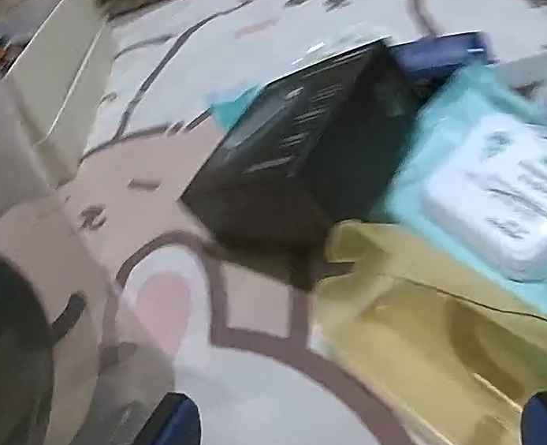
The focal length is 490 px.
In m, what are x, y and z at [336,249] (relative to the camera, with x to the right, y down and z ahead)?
(0.027, 0.012, 0.206)

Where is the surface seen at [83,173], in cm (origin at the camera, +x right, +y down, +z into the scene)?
(-17.3, -4.6, 41.8)

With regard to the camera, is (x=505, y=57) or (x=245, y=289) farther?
(x=505, y=57)

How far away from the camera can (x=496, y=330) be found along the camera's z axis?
166 mm

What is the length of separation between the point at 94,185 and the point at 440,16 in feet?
1.042

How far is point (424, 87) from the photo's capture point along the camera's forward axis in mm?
248

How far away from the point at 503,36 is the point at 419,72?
11.3 centimetres

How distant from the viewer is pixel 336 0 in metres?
0.444

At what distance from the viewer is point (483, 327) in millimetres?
172

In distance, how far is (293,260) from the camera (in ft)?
0.826

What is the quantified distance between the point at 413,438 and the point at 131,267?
20.7 cm

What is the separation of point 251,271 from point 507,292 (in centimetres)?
13.6

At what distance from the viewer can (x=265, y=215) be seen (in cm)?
23.8

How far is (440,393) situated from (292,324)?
0.260ft

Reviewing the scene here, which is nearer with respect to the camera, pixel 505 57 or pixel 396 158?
pixel 396 158

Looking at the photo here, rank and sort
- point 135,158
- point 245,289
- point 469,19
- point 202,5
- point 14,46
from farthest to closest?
point 202,5 > point 14,46 > point 135,158 > point 469,19 > point 245,289

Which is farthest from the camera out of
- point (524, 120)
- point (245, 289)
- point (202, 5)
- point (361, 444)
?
point (202, 5)

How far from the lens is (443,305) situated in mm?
190

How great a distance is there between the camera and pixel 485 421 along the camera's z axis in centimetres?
15.7

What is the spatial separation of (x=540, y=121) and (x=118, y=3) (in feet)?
2.173

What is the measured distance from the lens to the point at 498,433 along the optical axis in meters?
0.152

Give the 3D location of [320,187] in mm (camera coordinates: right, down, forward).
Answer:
(20, -15, 205)

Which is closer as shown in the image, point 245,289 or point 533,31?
point 245,289
